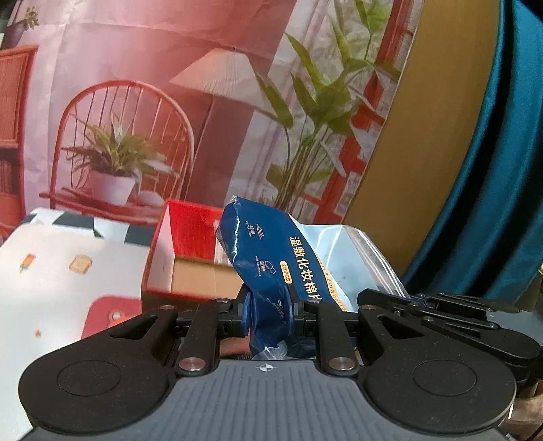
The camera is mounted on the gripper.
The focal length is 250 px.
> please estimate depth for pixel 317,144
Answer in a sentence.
The depth at pixel 317,144 is 27.1 inches.
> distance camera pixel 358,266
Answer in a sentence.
The distance between the lens and pixel 358,266 is 7.5 inches.
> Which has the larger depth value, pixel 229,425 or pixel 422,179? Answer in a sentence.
Of pixel 229,425 and pixel 422,179, the camera is farther from pixel 422,179.
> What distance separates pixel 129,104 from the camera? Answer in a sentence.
The depth of pixel 129,104 is 20.1 inches.
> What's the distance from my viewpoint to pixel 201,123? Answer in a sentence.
Pixel 201,123 is at a depth of 23.1 inches.
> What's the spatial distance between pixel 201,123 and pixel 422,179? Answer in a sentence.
Pixel 422,179 lies at a distance from pixel 201,123 of about 27.1 inches.
